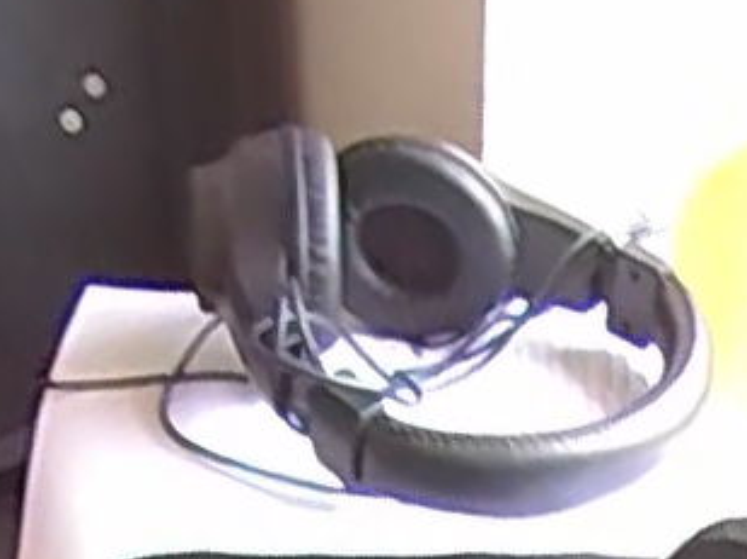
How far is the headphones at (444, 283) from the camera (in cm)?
62.0
